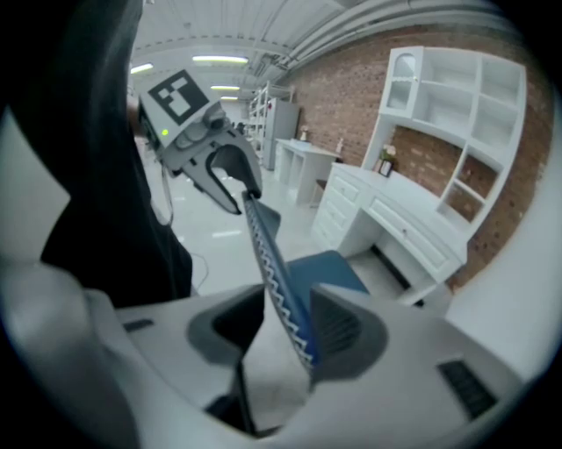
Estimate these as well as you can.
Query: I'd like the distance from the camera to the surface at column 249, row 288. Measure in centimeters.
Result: about 9.5 centimeters
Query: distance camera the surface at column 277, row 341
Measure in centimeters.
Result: about 61.7 centimeters
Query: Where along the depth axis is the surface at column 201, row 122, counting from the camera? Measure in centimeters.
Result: about 12.4 centimeters
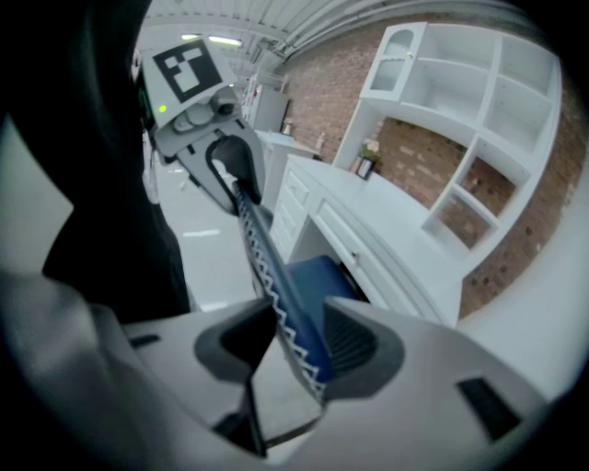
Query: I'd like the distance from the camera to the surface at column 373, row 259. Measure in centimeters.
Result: about 36.8 centimeters
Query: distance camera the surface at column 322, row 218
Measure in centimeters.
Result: about 56.4 centimeters
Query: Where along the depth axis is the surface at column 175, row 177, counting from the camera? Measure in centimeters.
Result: about 149.4 centimeters
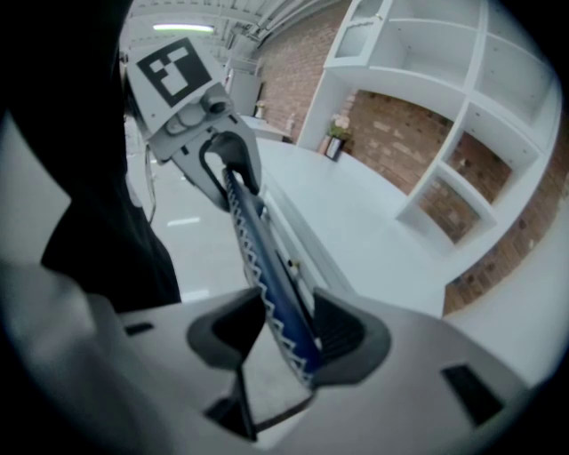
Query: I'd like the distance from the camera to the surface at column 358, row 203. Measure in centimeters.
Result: about 41.1 centimeters
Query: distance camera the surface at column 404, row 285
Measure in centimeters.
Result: about 20.6 centimeters
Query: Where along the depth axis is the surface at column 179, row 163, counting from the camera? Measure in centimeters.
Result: about 10.4 centimeters
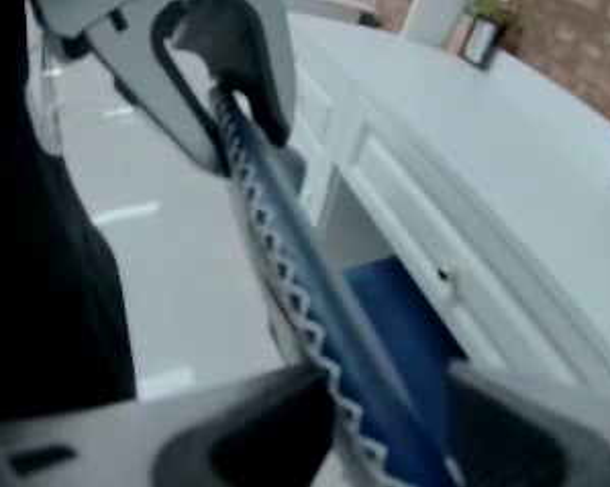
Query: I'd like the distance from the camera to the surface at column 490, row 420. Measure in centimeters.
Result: about 7.0 centimeters
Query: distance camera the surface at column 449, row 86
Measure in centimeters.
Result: about 52.5 centimeters
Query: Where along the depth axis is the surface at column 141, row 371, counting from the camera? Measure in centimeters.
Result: about 81.0 centimeters
